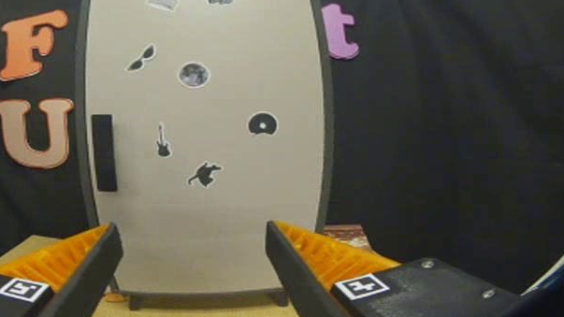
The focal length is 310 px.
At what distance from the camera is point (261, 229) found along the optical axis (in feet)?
1.589

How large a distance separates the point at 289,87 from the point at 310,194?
0.197m

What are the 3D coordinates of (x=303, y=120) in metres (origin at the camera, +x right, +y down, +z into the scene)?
(0.035, -0.066, 0.465)

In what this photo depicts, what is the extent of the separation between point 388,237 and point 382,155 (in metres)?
0.469

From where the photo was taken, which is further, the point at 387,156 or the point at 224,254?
the point at 387,156

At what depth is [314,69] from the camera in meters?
0.456

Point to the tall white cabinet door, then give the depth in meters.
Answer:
(204, 144), 0.428 meters

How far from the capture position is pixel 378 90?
3.982ft

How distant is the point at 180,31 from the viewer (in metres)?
0.386

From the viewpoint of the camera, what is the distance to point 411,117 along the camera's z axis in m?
1.265

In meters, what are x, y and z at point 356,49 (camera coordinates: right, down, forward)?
(0.341, -0.493, 1.156)

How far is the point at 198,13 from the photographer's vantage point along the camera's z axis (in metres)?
0.389

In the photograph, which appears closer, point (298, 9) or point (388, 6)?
point (298, 9)

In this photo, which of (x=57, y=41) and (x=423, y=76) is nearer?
(x=57, y=41)

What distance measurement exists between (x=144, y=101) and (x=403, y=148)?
1179 millimetres

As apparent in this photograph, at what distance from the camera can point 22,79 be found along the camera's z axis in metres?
0.705

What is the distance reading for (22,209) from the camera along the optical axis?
2.563ft

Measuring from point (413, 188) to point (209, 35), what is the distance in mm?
1211
